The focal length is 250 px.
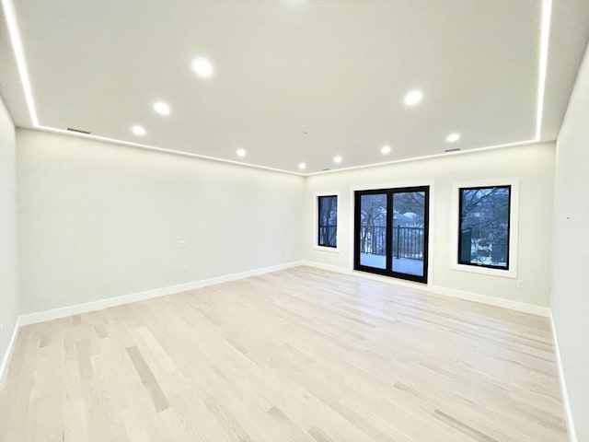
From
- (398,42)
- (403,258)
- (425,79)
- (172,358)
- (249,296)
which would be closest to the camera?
(398,42)

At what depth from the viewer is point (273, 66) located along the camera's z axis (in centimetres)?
192

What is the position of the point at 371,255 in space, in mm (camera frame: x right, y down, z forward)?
(1884, 846, 6078)

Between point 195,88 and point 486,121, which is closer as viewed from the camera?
point 195,88

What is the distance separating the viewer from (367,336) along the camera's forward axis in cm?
304

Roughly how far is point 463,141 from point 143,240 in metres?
5.44

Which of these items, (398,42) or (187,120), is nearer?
(398,42)

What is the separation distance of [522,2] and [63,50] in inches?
111

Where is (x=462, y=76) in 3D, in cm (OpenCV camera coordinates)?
(136, -116, 200)

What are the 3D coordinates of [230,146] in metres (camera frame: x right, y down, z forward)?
(-1.07, -1.24, 4.16)

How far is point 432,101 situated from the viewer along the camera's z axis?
8.07ft

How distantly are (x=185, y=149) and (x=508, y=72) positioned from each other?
4315mm

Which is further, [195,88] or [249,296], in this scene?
[249,296]

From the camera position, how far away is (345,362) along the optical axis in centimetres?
250

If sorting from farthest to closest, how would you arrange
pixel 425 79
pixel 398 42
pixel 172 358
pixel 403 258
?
pixel 403 258 > pixel 172 358 > pixel 425 79 > pixel 398 42

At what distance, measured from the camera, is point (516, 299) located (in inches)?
156

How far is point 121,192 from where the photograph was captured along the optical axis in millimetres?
4078

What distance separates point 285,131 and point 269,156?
1423 mm

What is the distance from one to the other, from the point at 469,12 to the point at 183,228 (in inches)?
190

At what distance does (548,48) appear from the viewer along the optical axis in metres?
1.63

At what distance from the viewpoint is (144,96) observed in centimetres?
240

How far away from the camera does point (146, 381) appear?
2.20 meters

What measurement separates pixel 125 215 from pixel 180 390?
314cm
